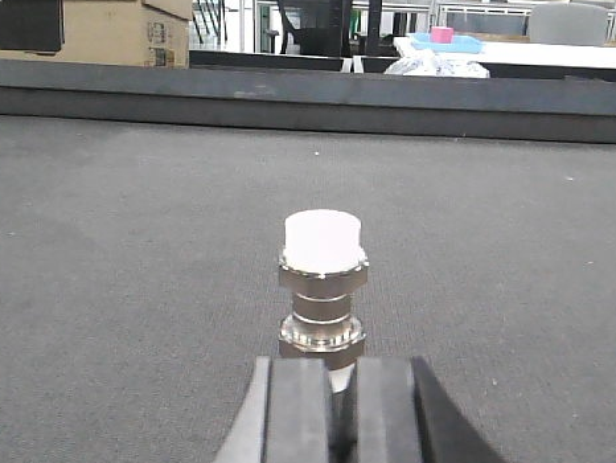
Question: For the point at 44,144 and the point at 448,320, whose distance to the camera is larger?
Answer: The point at 44,144

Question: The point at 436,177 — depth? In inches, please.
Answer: 29.6 inches

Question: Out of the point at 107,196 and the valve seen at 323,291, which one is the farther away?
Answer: The point at 107,196

